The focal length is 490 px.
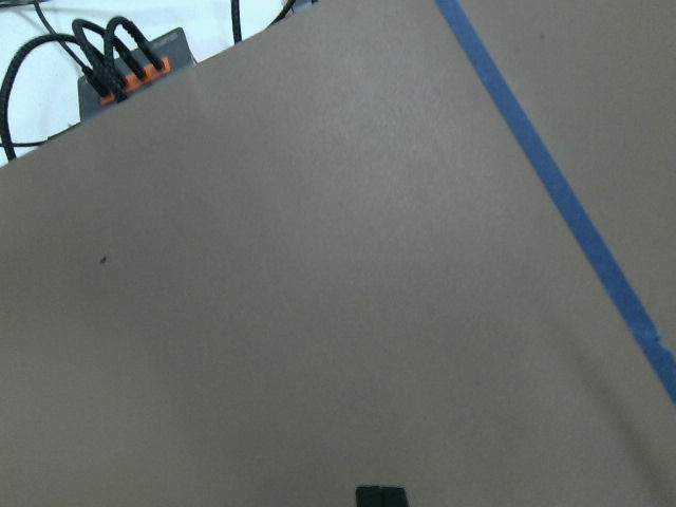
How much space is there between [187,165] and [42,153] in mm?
86

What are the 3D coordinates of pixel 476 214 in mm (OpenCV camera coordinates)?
(64, -17, 228)

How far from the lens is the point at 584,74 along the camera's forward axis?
0.236 meters

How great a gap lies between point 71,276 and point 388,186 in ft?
0.549

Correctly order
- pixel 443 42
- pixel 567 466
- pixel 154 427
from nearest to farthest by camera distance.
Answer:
pixel 567 466
pixel 154 427
pixel 443 42

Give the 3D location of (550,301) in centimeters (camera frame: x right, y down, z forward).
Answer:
(9.3, 2.2, 21.5)

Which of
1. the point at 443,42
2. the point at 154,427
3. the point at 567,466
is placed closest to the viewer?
the point at 567,466

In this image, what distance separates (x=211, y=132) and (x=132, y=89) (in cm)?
7.1

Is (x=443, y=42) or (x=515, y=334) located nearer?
(x=515, y=334)

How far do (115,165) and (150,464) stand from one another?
15.2cm

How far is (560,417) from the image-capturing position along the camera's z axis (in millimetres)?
204

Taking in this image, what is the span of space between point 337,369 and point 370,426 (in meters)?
0.028

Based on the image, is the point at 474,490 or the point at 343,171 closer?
the point at 474,490

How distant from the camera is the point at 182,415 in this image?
22.6 centimetres

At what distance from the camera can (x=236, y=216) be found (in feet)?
0.801

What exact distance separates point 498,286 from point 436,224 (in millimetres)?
40

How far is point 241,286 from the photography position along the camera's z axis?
0.773 feet

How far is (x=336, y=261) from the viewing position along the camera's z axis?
0.762 feet

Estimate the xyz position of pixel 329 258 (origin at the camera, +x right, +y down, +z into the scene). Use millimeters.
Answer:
(-5, 3, 233)

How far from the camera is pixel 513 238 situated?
8.78 inches

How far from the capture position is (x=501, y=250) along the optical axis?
223 millimetres

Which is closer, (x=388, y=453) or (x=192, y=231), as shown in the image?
(x=388, y=453)

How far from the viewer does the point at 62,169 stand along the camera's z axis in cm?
26.4
